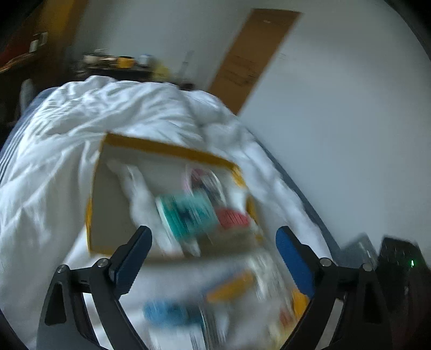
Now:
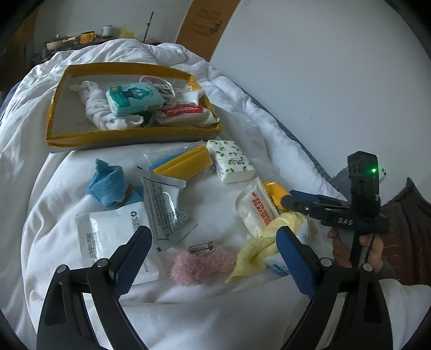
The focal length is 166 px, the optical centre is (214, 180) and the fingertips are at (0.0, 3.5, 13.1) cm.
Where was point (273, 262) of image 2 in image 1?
out of view
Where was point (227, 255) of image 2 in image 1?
out of view
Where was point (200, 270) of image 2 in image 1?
out of view
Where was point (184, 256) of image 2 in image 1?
out of view
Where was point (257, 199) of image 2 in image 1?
[283, 314]
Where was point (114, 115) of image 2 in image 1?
[171, 241]
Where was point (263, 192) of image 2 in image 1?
[288, 306]
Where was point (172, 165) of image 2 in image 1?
[223, 293]
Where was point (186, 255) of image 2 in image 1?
out of view
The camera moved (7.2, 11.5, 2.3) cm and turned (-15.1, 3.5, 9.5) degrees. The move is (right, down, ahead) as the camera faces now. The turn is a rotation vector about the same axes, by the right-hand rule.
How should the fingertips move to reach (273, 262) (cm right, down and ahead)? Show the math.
Match in image 1: out of view, so can't triangulate
Depth by eye ≈ 15.6 cm
Right of the camera ≈ 6.5 cm
Down from the camera ≈ 8.9 cm
From the fingertips = (right, down, depth) - fingertips = (6.5, 8.9, 15.6) - (0.0, 3.5, 13.1) = (6.5, 5.4, 2.5) cm
Between the fingers? no
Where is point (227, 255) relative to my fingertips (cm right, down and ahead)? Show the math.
Match in image 1: out of view, so can't triangulate
Depth by eye ≈ 14.3 cm
Right of the camera ≈ 1.2 cm
Down from the camera ≈ 7.0 cm
From the fingertips = (right, down, depth) - fingertips = (1.2, 7.0, 14.3) - (0.0, 3.5, 13.1) = (1.2, 3.5, 1.2) cm
Between the fingers? no
